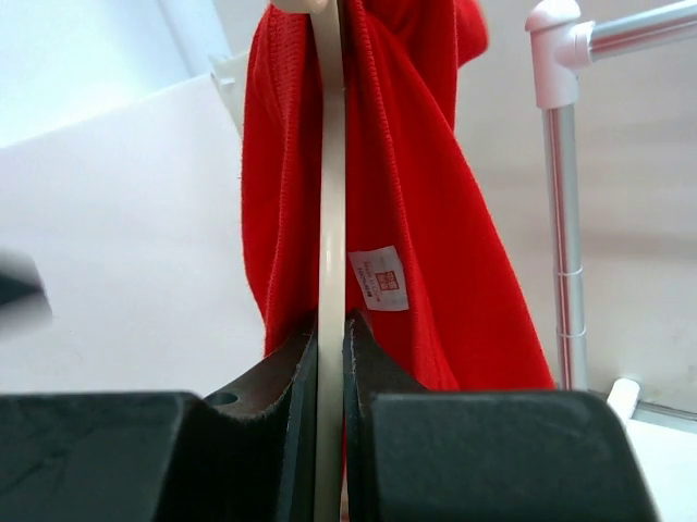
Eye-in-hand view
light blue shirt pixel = Can't see any light blue shirt
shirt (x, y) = (419,196)
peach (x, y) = No peach visible
